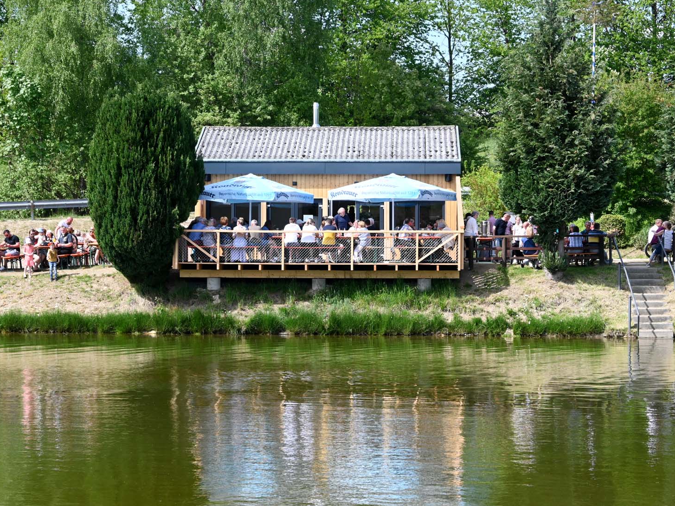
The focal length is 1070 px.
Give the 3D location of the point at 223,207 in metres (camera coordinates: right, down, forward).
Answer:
(-3.53, -1.43, 33.17)

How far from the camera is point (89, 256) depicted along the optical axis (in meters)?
32.4

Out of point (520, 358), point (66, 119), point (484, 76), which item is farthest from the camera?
point (484, 76)

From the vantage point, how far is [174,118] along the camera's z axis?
1148 inches

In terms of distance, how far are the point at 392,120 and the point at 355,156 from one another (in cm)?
1651

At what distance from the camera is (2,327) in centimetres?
2855

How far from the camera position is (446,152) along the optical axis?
33.2 metres

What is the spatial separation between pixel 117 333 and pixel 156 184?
412 centimetres

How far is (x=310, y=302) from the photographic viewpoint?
2944cm

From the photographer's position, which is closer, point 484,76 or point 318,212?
point 318,212

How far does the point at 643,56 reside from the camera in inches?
2072

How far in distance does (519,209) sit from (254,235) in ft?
24.7

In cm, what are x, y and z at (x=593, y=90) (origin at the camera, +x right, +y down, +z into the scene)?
(719, -457, 3009)

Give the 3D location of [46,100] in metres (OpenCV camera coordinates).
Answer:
(-11.34, -5.93, 41.60)

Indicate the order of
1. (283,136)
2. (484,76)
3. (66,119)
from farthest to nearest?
(484,76) → (66,119) → (283,136)

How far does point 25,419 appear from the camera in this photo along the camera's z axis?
17.1 metres

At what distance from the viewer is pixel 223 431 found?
1623 cm

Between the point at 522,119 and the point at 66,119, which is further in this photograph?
the point at 66,119

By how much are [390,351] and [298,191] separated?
6.86 meters

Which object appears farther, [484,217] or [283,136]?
[484,217]

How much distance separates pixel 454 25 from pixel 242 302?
31.9m

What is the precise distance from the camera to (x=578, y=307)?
28.8 metres

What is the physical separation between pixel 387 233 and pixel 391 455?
14.6 m
